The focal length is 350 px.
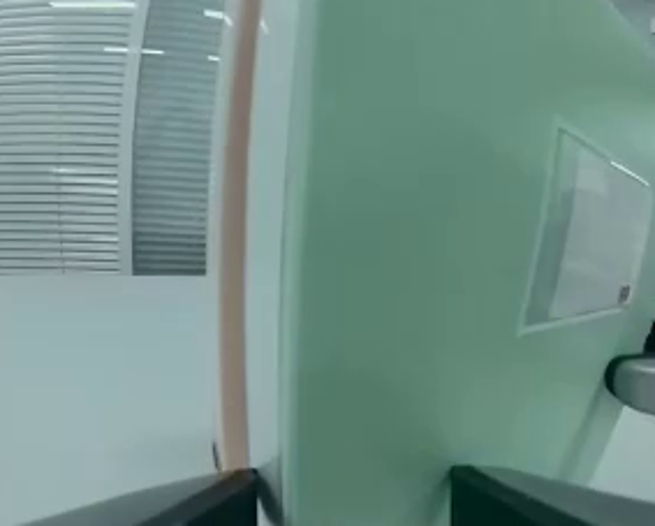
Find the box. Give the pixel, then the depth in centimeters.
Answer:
(415, 212), 6.6 centimeters

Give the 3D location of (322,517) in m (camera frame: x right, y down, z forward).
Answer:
(-0.002, 0.062, 0.072)

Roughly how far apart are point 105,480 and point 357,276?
0.945ft

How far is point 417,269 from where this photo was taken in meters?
0.069

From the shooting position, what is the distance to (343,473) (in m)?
0.071

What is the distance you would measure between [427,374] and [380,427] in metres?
0.016

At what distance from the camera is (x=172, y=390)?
34.0cm

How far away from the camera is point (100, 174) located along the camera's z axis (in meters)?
0.715

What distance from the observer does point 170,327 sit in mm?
466

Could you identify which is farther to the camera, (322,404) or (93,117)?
(93,117)

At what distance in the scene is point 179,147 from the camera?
760mm

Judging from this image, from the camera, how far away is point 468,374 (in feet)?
0.266

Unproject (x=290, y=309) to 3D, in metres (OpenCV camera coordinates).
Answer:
(-0.007, 0.008, 0.060)

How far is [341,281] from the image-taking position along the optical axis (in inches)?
2.49

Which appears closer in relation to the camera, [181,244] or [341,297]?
[341,297]

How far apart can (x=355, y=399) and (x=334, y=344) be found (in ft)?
0.047

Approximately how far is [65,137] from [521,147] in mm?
898
